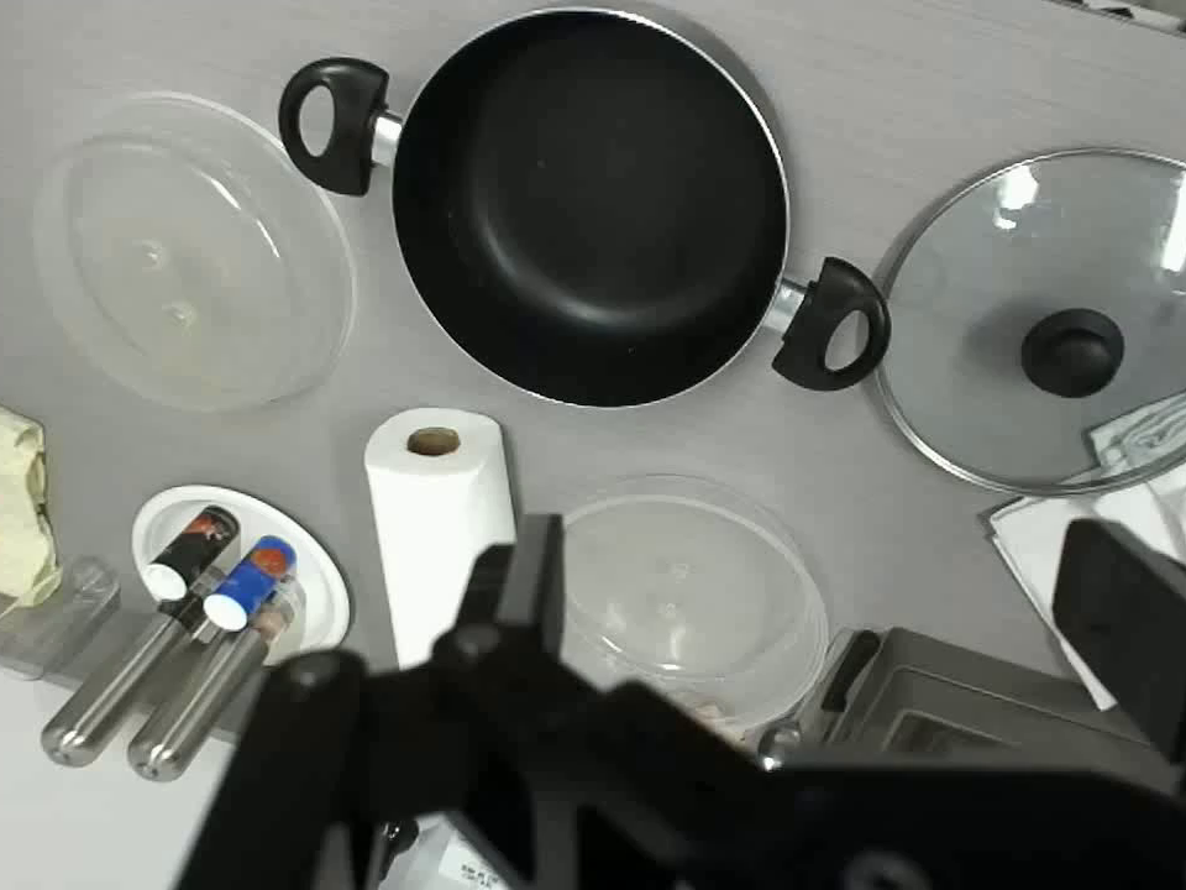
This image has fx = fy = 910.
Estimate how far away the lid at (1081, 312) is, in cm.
65.6
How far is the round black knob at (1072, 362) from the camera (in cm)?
57.9
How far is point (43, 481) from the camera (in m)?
0.93
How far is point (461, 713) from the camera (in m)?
0.11
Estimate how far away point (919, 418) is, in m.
0.68
